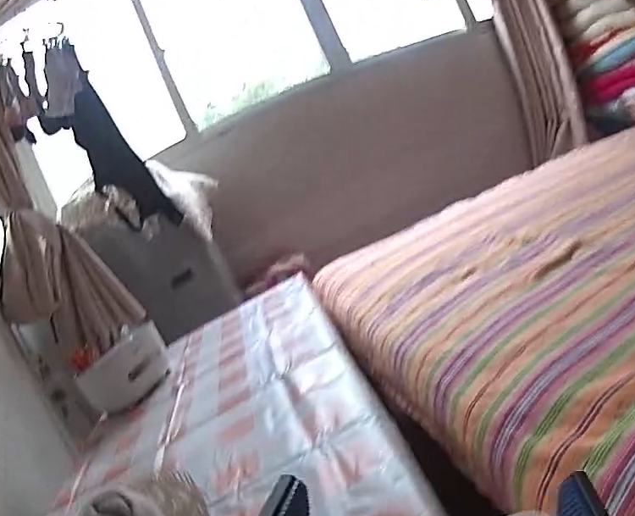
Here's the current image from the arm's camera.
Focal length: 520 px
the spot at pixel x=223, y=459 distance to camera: 22.6 inches
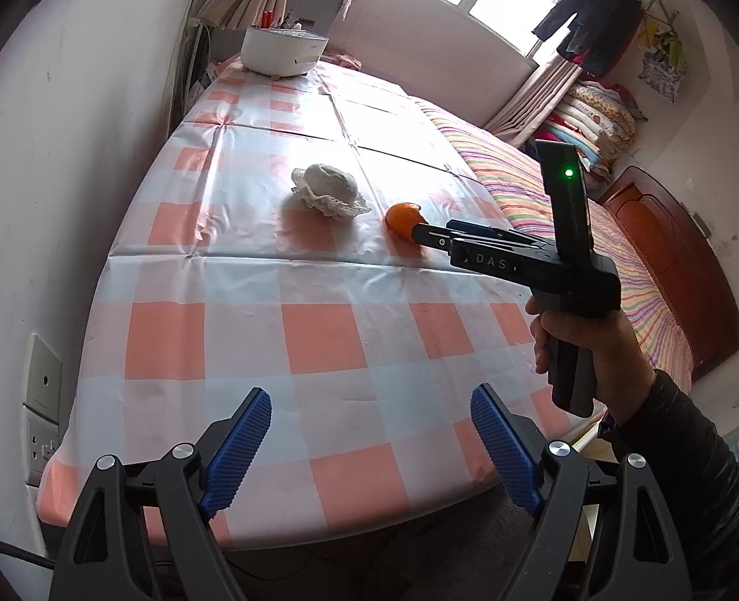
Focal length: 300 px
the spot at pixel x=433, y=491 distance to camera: 6.8 inches
